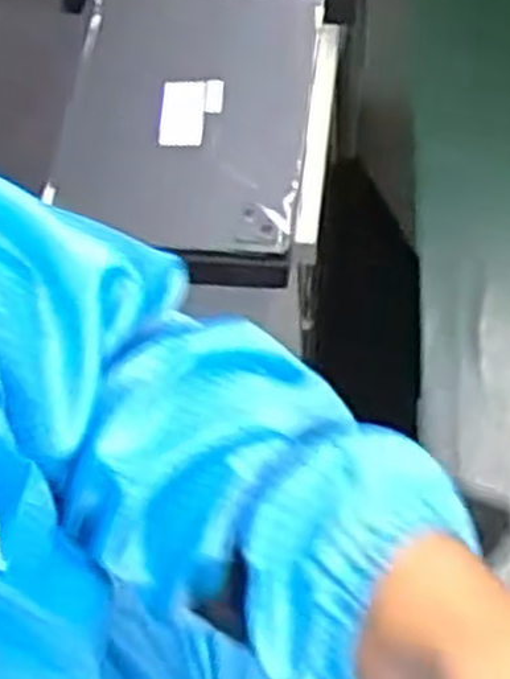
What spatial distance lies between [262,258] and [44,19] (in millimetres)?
283

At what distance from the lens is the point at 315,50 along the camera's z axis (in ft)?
2.461

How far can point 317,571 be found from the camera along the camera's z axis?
1.084 ft

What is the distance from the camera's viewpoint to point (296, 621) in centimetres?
33.7

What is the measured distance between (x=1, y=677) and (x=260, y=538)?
0.295 feet

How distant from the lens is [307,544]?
33.3 cm

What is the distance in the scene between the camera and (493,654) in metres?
0.278

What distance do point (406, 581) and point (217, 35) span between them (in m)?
0.538

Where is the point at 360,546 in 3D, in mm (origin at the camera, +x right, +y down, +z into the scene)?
(33, 64, 323)

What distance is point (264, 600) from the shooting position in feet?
1.116

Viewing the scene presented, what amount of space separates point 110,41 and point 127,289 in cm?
42.6

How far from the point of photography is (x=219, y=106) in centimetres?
71.7

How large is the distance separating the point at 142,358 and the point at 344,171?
2.063 ft

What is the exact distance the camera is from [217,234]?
655 millimetres

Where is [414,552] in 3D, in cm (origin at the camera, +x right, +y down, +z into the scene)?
(4.9, 6.5, 31.9)

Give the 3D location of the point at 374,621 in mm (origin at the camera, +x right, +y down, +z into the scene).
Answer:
(36, 83, 310)

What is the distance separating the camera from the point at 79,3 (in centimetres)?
78.3
